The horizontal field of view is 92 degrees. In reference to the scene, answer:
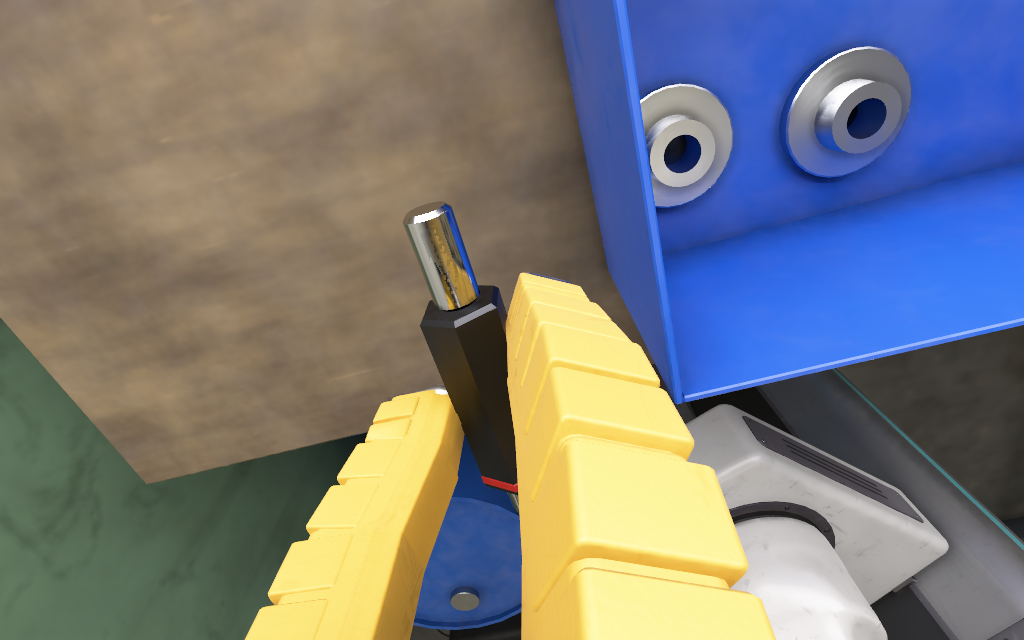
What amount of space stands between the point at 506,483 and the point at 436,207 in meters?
0.080

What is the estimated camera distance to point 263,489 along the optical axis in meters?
0.873

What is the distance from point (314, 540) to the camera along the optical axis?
0.100 meters

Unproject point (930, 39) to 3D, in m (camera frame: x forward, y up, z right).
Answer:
(0.313, 0.178, 0.266)

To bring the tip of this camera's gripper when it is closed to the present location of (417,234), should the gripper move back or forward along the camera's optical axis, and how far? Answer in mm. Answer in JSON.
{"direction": "back", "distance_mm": 28}

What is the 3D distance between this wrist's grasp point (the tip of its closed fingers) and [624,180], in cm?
12.8

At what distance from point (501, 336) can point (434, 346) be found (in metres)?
0.017

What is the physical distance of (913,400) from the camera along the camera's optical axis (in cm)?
157.0

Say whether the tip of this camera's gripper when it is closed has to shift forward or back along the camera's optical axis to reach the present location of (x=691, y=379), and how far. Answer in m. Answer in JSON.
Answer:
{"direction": "forward", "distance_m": 0.107}

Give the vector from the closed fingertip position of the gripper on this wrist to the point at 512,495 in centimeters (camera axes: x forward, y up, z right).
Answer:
(1.3, -3.3, 0.0)

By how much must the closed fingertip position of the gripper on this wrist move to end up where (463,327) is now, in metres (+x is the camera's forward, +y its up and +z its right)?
(-0.022, 0.020, -0.012)

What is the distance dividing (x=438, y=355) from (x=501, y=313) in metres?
0.019

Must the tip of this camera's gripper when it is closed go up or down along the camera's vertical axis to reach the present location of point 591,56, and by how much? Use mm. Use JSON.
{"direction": "up", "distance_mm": 142}

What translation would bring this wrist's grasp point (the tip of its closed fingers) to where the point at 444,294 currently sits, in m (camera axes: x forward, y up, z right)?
(-0.021, 0.028, -0.017)

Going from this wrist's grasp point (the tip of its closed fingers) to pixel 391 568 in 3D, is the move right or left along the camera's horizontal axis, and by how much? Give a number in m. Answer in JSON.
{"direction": "left", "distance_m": 0.023}

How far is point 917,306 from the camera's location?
0.810 feet

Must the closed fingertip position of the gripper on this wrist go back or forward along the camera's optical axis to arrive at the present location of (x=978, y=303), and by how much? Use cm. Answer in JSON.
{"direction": "forward", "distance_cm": 9.7}

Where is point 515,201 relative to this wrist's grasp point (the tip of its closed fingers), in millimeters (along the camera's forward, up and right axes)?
(222, 108, 2)

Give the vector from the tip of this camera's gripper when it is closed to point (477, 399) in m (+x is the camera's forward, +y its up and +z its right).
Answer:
(-0.012, 0.001, -0.009)

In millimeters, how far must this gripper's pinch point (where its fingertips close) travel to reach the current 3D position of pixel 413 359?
297
